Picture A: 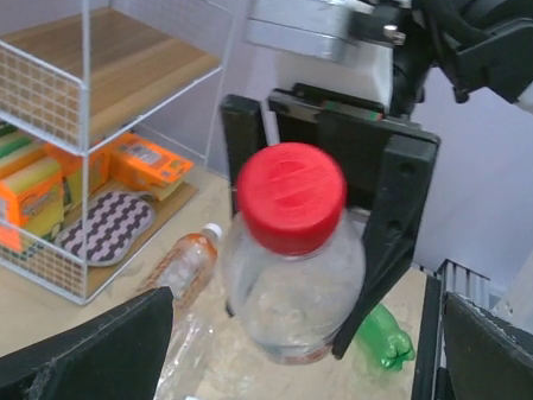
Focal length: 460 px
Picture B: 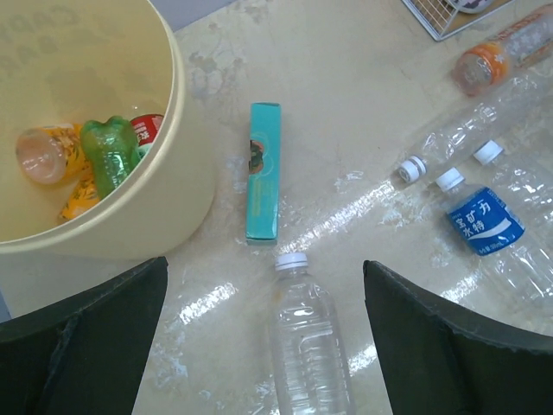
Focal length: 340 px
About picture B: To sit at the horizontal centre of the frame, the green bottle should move right.
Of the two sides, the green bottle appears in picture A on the right.
